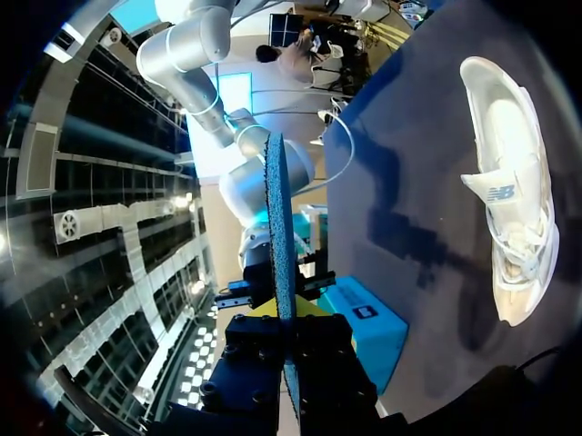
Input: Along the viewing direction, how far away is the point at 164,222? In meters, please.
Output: 4.812 m
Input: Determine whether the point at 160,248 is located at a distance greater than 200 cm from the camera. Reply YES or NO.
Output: YES
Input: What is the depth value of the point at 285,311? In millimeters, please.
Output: 81 mm
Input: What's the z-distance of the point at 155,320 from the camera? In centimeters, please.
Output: 367.7 cm
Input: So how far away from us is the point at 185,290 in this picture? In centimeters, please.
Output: 544.5 cm
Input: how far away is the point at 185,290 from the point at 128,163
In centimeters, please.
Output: 430.7 cm
